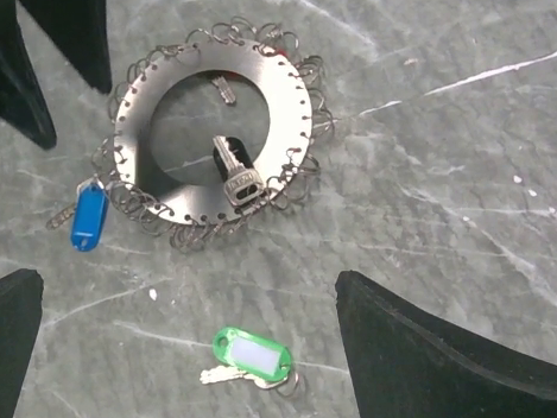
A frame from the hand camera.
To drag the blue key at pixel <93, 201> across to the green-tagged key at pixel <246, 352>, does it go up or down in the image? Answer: Down.
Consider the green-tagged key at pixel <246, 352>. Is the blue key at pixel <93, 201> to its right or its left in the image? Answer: Left.
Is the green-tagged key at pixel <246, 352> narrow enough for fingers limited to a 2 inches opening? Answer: Yes.
